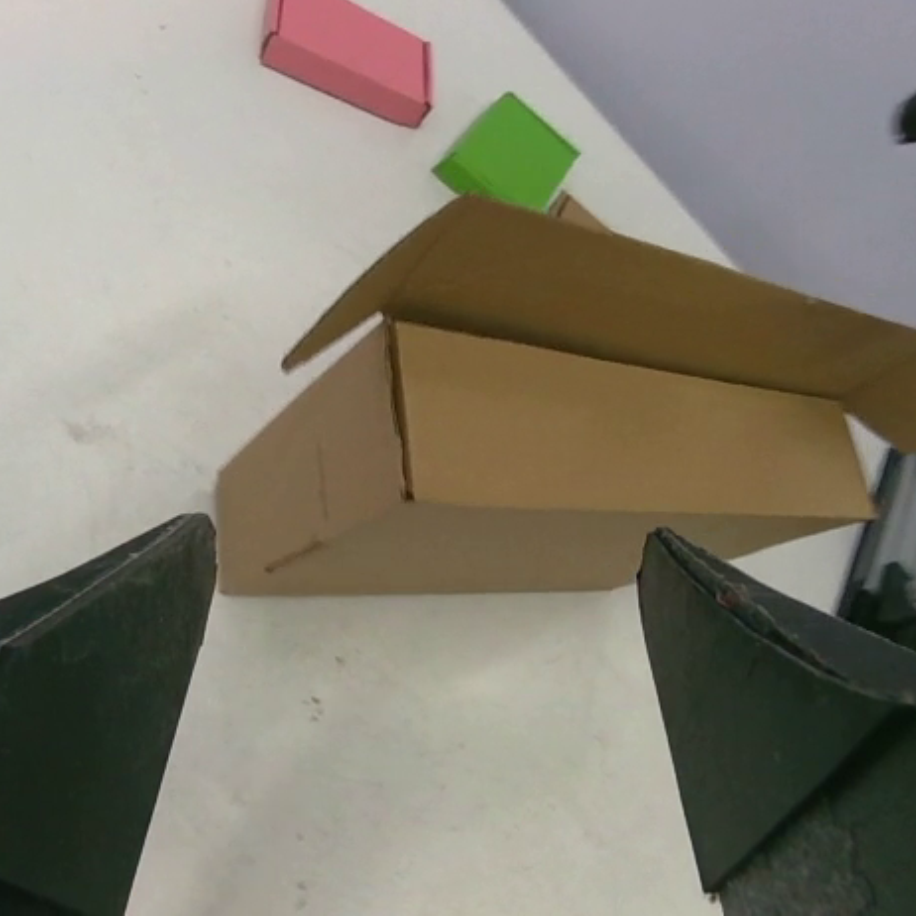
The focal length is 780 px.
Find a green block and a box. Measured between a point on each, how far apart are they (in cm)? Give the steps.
Green block: pixel (508, 157), depth ≈ 61.7 cm
Box: pixel (566, 389), depth ≈ 28.6 cm
Offset in the image plane ≈ 20.9 cm
Depth offset = 61.7 - 28.6 = 33.1 cm
Total distance = √(offset in the image plane² + depth offset²) = √(20.9² + 33.1²) = 39.1 cm
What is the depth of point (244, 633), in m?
0.373
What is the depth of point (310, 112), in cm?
55.7
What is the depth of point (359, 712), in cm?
38.6
